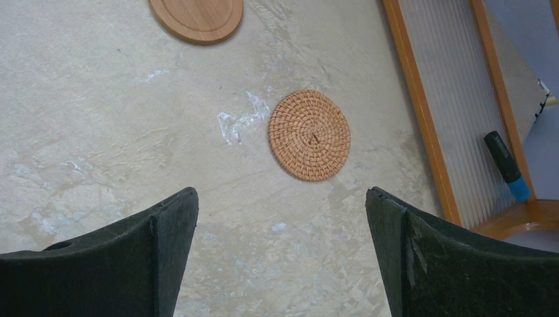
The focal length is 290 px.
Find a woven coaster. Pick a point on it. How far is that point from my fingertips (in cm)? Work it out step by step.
Where the fingertips would meet: pixel (281, 192), depth: about 15.0 cm
Woven coaster: pixel (309, 138), depth: about 31.0 cm
Ahead = object depth - fingertip depth = 31.0 - 15.0 = 16.0 cm
Right of the fingertips: about 2.8 cm
Down from the fingertips: about -4.2 cm
Distance = sqrt(ahead^2 + right^2 + down^2) = sqrt(16.0^2 + 2.8^2 + (-4.2)^2) = 16.8 cm
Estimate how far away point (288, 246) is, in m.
0.297
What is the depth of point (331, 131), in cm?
32.1
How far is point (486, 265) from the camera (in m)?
0.061
